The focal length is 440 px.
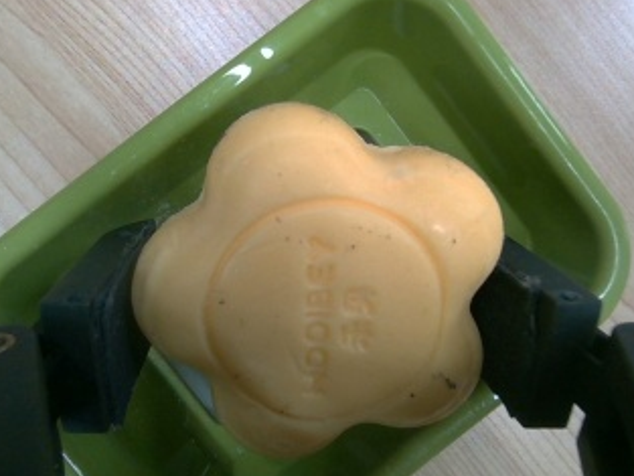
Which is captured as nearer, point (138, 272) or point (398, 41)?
point (138, 272)

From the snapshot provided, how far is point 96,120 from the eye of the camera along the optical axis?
0.121 meters

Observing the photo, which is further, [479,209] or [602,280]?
[602,280]

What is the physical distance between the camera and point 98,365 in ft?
0.203

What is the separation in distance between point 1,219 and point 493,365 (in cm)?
13.0

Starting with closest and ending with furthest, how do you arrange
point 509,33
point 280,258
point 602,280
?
point 280,258
point 602,280
point 509,33

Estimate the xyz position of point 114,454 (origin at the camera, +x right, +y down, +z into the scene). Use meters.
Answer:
(-0.051, 0.054, 0.106)

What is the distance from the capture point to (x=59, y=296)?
61 millimetres

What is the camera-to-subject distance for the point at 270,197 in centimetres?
6.1

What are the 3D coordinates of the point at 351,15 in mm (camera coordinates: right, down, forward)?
(7, -49, 96)

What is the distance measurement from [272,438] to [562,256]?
0.082 m

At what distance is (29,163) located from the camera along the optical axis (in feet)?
0.388

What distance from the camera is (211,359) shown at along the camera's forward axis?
66 millimetres

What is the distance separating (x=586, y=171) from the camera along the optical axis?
10.1cm

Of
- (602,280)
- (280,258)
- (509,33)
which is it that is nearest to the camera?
(280,258)

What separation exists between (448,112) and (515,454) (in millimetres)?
100

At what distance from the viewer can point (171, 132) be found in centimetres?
8.9

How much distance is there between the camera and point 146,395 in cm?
11.0

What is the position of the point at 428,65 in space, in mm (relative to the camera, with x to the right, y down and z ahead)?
(26, -41, 107)

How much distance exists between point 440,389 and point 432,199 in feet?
0.103

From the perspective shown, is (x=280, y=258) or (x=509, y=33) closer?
(x=280, y=258)

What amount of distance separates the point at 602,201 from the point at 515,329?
4.5cm

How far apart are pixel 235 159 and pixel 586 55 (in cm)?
12.8
